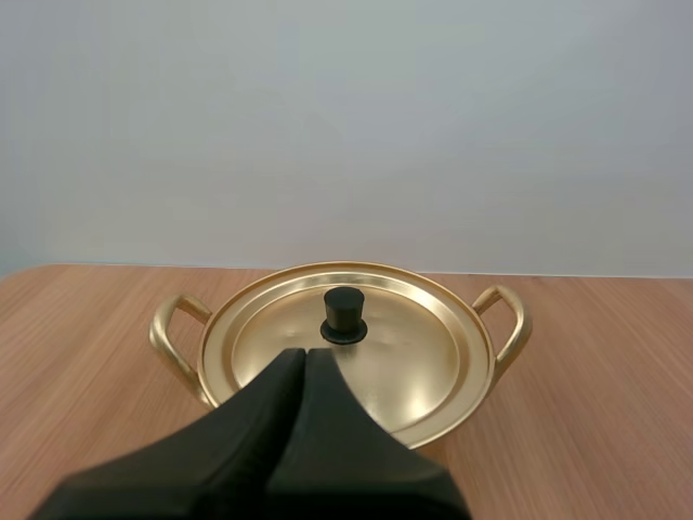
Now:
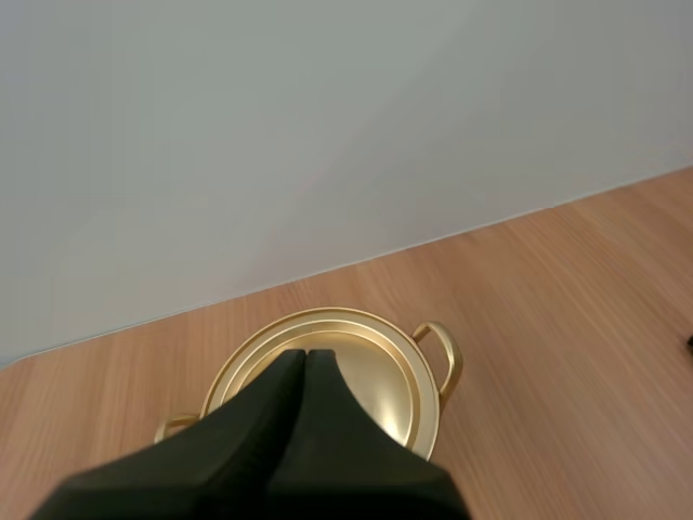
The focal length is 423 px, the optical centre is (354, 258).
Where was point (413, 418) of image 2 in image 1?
[458, 377]
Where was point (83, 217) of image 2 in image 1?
[178, 124]
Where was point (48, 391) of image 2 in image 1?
[66, 293]
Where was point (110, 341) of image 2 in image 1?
[144, 272]
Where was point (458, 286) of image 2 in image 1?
hidden
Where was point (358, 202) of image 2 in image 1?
[436, 199]
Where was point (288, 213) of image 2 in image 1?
[364, 188]
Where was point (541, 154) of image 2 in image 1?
[636, 208]
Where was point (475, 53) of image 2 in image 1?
[593, 70]
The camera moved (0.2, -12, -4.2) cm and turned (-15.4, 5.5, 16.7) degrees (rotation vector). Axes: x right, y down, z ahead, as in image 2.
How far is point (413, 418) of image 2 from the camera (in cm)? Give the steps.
In image 1: (458, 377)
Lens distortion: small
Corrected for the turn = (458, 377) rotated by (15.4, -5.5, -16.7) degrees = (426, 233)
Parallax in y = 233 − 418 = -185 px
Pixels from centre = 233 − 258 = -25 px
Depth = (focal length × move down − pixels from centre × move ahead) ÷ parallax = (423 × (-12) − (-25) × (-4.2)) ÷ (-185) = (-5076 − 105) ÷ (-185) = -5181 ÷ (-185) = 28.0 cm
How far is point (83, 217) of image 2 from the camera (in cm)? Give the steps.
In image 1: (178, 124)
Lens distortion: small
Corrected for the turn = (178, 124) rotated by (15.4, -5.5, -16.7) degrees = (48, 51)
Parallax in y = 51 − 217 = -166 px
Pixels from centre = 51 − 258 = -207 px
Depth = (focal length × move down − pixels from centre × move ahead) ÷ parallax = (423 × (-12) − (-207) × (-4.2)) ÷ (-166) = (-5076 − 869.4) ÷ (-166) = -5945.4 ÷ (-166) = 35.8 cm
